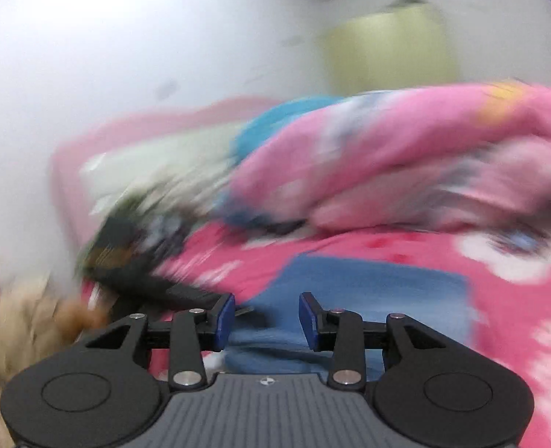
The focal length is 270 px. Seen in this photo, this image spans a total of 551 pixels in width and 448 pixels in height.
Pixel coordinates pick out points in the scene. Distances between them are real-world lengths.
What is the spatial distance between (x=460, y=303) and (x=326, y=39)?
97.89 inches

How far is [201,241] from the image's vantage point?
0.889 meters

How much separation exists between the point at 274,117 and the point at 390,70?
1494 mm

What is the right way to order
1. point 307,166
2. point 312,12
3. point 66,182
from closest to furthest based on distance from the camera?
1. point 307,166
2. point 66,182
3. point 312,12

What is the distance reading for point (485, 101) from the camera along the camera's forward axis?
0.373 meters

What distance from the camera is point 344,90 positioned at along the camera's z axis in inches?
83.23

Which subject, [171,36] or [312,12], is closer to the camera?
[171,36]

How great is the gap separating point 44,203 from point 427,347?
1294mm

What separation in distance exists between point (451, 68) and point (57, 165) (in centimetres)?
266.1

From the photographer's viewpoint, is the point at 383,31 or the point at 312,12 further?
the point at 312,12

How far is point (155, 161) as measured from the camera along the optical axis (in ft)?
3.743

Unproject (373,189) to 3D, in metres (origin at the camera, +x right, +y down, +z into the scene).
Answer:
(0.194, -0.069, 0.519)

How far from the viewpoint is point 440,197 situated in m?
0.446

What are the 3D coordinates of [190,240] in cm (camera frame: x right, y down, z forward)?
(-29.1, 5.6, 91.3)

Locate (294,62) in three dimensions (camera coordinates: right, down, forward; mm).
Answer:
(153, -1266, 1890)

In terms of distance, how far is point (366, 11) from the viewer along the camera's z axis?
6.526ft

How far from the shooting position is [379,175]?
50.7cm

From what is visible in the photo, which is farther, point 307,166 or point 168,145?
point 168,145

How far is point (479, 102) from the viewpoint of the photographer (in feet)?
1.242

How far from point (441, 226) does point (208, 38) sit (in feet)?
5.450

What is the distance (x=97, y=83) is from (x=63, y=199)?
58.7cm

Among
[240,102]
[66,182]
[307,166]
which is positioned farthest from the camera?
[240,102]

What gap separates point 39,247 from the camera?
2.714 feet
